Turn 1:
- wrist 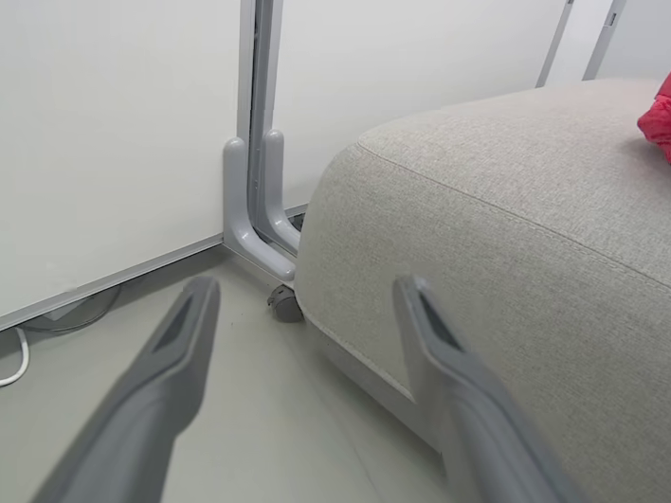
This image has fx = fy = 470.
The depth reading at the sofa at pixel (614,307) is 12.9 inches.
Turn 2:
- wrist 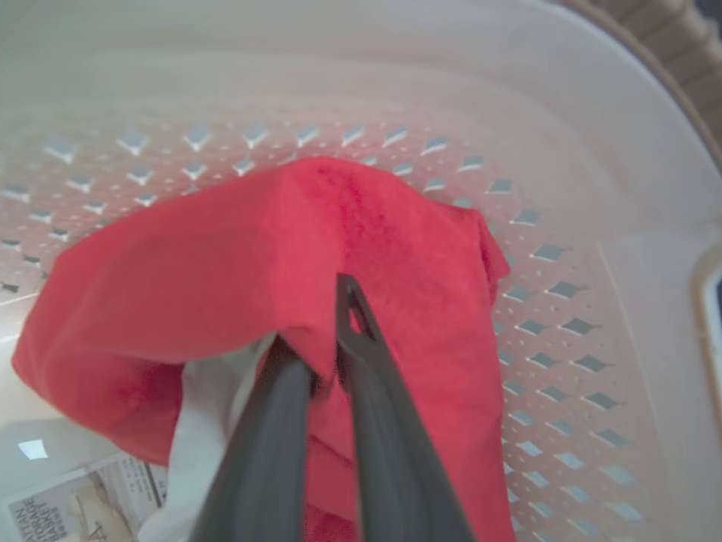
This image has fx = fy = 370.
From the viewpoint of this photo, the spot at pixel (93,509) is 5.6 inches away.
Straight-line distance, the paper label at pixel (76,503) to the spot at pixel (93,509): 0.3 inches.
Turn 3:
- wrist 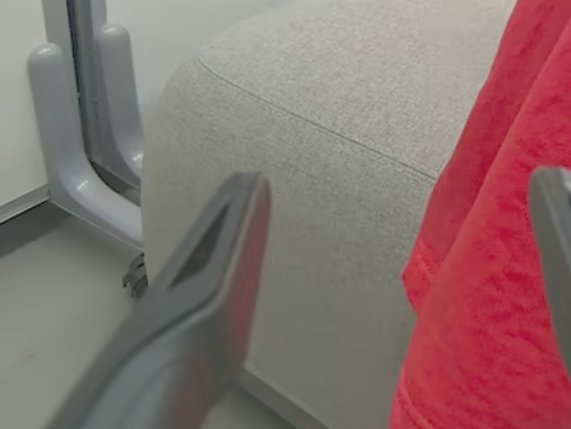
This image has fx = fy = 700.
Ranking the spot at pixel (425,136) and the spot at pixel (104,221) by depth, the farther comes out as the spot at pixel (104,221).
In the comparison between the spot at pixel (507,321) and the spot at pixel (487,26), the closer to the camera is the spot at pixel (507,321).
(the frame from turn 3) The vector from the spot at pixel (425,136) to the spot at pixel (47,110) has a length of 19.6 inches.
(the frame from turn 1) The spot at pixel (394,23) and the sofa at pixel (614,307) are 27.3 inches apart.
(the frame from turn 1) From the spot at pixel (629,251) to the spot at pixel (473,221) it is 4.5 inches.
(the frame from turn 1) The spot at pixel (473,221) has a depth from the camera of 15.5 inches.
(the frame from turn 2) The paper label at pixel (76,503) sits 5.5 inches from the camera.
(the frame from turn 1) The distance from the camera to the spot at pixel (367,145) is 19.4 inches.
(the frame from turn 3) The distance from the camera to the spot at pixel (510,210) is 8.1 inches.
